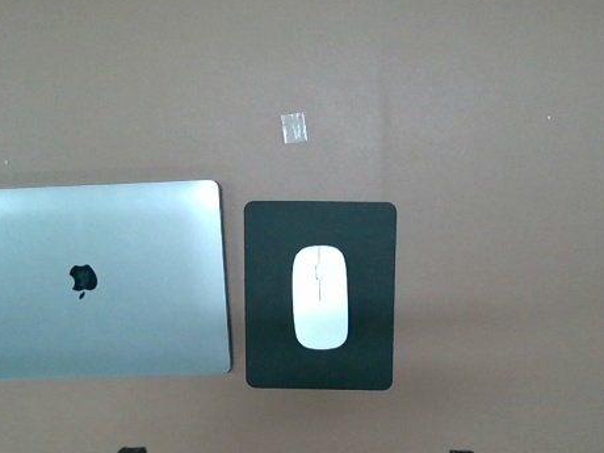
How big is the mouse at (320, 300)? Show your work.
Actual span ≈ 11.0 cm
Edges: (320, 246), (320, 349)
Apparent span = 349 - 246 = 103 px
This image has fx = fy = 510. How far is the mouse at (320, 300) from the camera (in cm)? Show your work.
Depth = focal length * actual span / apparent span = 510 * 11.0 / 103 = 54.5 cm
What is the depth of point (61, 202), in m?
0.539
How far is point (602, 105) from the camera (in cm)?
52.2
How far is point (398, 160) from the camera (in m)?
0.534
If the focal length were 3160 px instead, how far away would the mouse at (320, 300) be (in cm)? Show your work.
Depth = focal length * actual span / apparent span = 3160 * 11.0 / 103 = 337.5 cm
